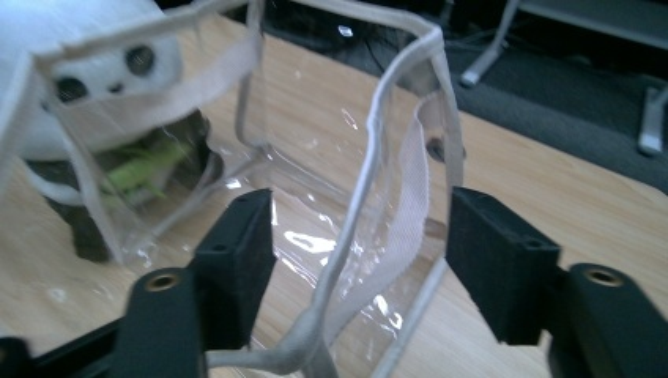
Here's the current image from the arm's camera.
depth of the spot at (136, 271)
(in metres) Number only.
0.31
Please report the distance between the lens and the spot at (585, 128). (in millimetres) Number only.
1460
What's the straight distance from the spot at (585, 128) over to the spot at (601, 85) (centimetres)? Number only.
39
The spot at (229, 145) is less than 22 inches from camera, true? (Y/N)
Y
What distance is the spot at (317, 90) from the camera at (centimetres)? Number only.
49
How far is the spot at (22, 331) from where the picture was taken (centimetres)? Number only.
27
